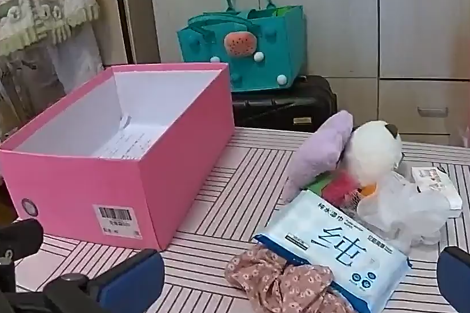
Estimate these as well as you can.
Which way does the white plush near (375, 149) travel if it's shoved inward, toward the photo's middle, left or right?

Left.

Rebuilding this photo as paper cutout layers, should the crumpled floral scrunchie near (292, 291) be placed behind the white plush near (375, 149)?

No.

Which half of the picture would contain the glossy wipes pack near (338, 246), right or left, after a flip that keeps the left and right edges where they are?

Right.

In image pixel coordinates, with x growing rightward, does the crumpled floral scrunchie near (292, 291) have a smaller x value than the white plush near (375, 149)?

Yes.

